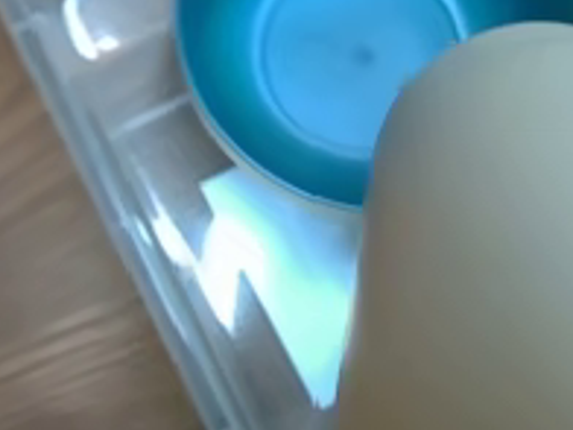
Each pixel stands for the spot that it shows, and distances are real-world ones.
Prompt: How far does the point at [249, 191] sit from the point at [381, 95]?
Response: 7.9 centimetres

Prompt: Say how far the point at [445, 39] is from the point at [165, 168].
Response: 15.0 centimetres

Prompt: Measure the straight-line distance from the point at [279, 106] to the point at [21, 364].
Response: 17.3 centimetres

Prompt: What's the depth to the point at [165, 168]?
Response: 47.1 centimetres

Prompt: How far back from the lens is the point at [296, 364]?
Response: 46.1 centimetres

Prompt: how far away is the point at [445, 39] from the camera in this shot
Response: 45.7 centimetres

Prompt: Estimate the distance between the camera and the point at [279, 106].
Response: 44.4 centimetres

